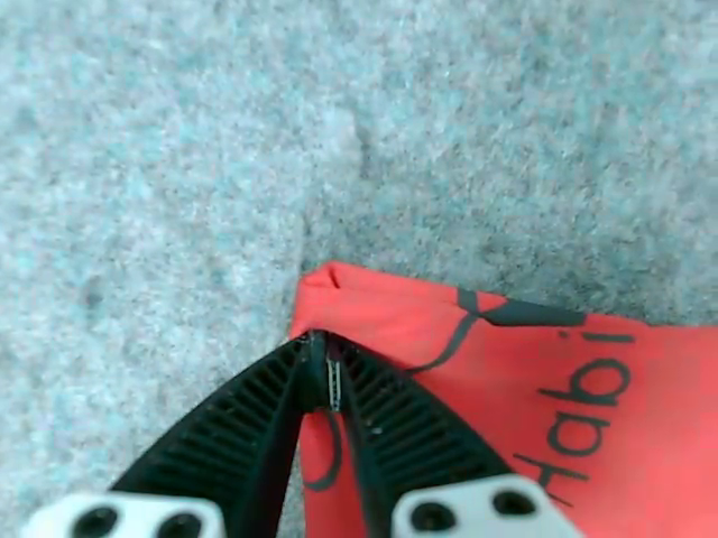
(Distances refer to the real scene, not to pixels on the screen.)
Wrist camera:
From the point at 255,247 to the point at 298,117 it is 31 millimetres.
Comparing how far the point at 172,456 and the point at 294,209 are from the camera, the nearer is the point at 172,456.
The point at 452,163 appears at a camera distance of 115 millimetres.
